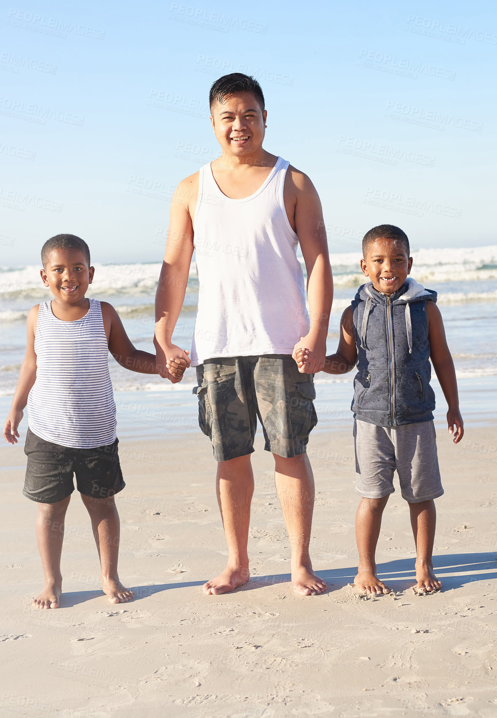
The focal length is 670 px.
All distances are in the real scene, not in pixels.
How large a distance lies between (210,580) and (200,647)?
24.3 inches

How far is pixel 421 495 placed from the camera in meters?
2.86

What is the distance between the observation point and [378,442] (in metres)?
2.89

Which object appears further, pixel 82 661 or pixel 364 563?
pixel 364 563

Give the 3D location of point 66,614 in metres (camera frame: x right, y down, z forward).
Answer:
(-0.74, 1.03, 2.71)

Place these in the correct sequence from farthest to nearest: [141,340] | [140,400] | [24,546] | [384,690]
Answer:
[141,340] → [140,400] → [24,546] → [384,690]

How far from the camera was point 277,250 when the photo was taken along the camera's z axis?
9.35ft

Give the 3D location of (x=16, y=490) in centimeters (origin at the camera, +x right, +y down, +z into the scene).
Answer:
(-150, 85, 433)

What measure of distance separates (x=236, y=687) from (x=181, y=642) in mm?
381

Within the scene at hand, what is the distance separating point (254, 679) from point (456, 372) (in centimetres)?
685

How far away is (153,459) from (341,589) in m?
2.45

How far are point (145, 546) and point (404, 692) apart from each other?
1728 millimetres

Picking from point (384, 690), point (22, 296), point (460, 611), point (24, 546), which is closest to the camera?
point (384, 690)

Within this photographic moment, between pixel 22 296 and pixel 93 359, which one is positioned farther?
pixel 22 296

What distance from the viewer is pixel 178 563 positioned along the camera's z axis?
321cm

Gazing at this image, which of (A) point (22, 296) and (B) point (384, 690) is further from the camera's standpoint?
(A) point (22, 296)

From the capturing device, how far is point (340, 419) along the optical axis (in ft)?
19.8

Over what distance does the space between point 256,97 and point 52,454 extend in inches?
69.7

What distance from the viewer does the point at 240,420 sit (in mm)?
2930

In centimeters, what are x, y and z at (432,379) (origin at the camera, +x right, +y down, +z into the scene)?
(208, 23, 755)

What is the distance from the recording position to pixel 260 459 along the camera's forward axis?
16.2 ft

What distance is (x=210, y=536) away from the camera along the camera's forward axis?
3.54 metres

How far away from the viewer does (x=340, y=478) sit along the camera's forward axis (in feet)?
14.7
